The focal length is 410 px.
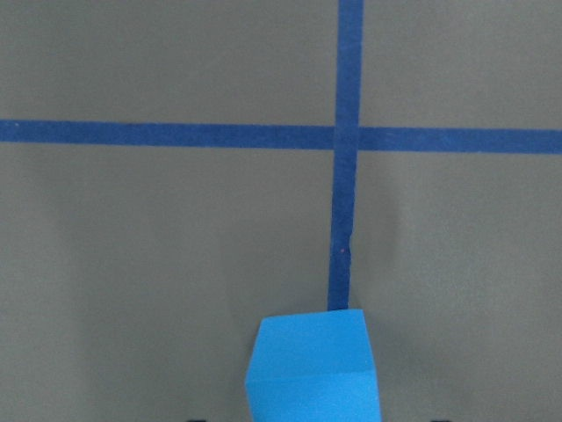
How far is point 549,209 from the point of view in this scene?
0.174 m

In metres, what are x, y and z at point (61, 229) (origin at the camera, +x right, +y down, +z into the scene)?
(-0.105, 0.009, 0.193)

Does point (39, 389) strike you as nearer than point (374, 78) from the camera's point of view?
No

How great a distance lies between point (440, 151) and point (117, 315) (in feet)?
0.561

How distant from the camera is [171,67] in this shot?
6.75 inches

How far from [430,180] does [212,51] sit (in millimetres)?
108

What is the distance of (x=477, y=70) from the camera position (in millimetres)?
163

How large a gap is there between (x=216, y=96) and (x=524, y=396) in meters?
0.203

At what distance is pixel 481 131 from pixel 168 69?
134 mm

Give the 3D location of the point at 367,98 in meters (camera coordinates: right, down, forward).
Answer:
(0.036, -0.047, 0.169)

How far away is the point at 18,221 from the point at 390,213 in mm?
175

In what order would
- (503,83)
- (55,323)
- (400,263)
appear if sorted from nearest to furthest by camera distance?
(503,83)
(400,263)
(55,323)

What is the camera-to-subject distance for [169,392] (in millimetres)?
211

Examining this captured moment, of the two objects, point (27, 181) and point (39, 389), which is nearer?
point (27, 181)

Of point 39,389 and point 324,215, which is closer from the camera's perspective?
point 324,215

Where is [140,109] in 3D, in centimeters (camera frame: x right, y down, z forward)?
(-6.2, -4.4, 17.7)

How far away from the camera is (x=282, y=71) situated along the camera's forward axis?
169 millimetres

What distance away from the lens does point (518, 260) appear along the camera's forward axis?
0.181 meters

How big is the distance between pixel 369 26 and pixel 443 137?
55mm

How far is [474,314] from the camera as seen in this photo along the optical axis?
0.617ft

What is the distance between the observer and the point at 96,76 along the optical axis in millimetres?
175

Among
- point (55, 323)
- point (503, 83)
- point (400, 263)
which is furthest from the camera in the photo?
point (55, 323)

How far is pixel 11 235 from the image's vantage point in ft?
0.643
